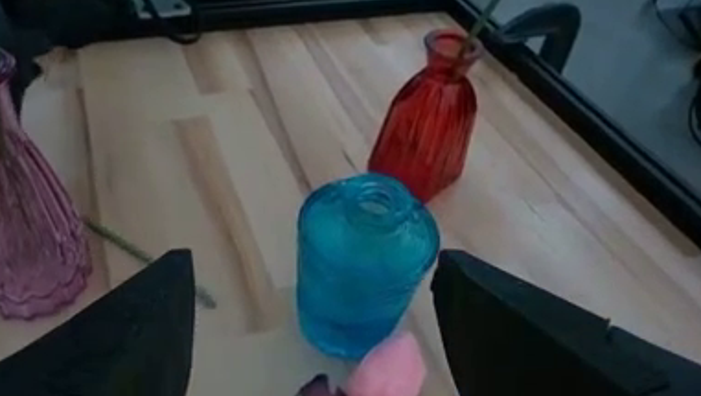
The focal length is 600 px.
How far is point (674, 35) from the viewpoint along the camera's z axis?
261.6 cm

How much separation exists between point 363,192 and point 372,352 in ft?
0.268

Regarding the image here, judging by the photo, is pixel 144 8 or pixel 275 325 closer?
pixel 275 325

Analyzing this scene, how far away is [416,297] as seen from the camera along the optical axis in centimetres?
36.9

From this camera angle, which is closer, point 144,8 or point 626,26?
point 144,8

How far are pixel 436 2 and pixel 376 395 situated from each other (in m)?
0.473

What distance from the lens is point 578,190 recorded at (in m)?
0.469

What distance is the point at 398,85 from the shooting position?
1.756 feet

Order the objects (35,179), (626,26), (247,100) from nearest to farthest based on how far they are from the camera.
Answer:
(35,179) < (247,100) < (626,26)

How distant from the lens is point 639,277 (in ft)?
1.349

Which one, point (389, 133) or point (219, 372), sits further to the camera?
point (389, 133)

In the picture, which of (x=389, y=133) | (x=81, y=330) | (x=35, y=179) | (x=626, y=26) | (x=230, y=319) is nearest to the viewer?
(x=81, y=330)

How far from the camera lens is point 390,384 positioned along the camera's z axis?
295 millimetres

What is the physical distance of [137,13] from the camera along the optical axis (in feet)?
1.703

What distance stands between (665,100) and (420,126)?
2142 mm

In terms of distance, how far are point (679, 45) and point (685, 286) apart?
8.245ft

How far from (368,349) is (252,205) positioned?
0.131 metres

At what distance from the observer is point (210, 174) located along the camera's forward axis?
41.5 centimetres

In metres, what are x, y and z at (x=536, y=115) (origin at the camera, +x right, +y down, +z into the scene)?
(0.157, -0.072, 0.537)

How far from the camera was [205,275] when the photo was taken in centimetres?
35.1

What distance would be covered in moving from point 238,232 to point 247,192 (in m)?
0.038

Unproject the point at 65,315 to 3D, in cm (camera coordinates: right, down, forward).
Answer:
(-15.8, 6.6, 31.5)

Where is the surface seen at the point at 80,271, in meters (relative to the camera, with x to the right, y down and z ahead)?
(-0.153, 0.042, 0.320)
